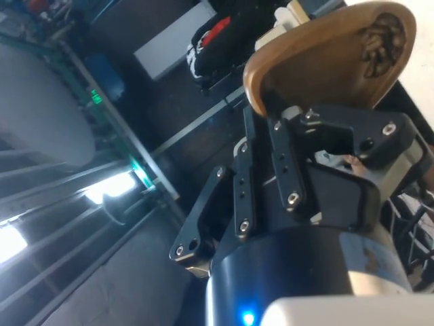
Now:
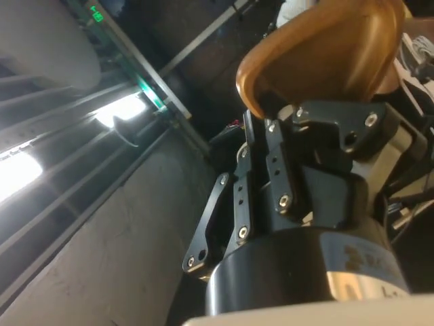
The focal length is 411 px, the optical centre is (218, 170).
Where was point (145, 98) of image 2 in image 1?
[135, 177]
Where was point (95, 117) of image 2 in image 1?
[84, 193]
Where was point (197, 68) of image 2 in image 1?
[188, 152]
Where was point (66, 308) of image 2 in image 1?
out of view
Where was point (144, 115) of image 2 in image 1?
[133, 193]
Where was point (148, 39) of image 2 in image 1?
[143, 123]
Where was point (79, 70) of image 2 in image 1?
[74, 148]
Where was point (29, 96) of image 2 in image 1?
[23, 171]
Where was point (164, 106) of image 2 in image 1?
[153, 186]
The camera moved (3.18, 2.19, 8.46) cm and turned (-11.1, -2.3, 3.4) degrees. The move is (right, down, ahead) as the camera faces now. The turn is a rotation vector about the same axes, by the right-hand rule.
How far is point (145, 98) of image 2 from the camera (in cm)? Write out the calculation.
Same point in image 1: (135, 177)
Lens distortion: small
Without the rotation = (135, 177) rotated by (11.1, 2.3, -3.4) degrees = (149, 101)
Disparity in x = 149 - 145 = 4 px, too small to triangulate
Estimated depth: about 456.5 cm
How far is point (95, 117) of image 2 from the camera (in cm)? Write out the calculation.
Same point in image 1: (84, 193)
Lens distortion: small
Without the rotation = (84, 193) rotated by (11.1, 2.3, -3.4) degrees = (101, 121)
Disparity in x = 101 - 95 = 6 px, too small to triangulate
Estimated depth: about 346.8 cm
